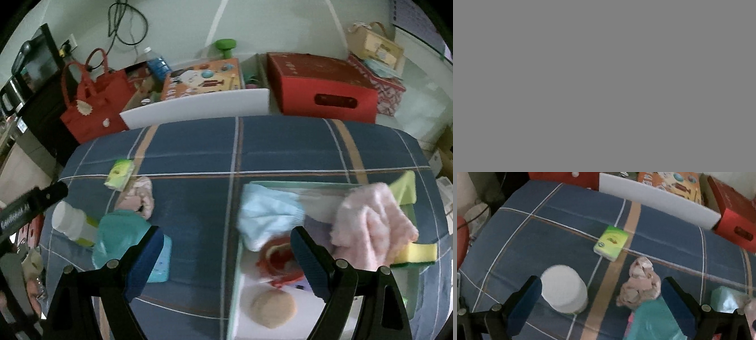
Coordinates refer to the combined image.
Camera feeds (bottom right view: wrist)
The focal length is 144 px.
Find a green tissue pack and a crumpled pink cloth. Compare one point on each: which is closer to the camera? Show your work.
Green tissue pack: pixel (611, 239), depth ≈ 27.7 cm
Crumpled pink cloth: pixel (638, 286), depth ≈ 22.1 cm
Depths: 22.1 < 27.7
Answer: crumpled pink cloth
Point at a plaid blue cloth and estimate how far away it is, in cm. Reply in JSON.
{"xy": [555, 229], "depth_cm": 30.7}
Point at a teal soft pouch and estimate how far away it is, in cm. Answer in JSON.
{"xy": [653, 334], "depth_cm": 13.2}
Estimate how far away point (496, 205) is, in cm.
53.6
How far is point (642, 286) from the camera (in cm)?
22.2
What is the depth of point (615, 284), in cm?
24.9
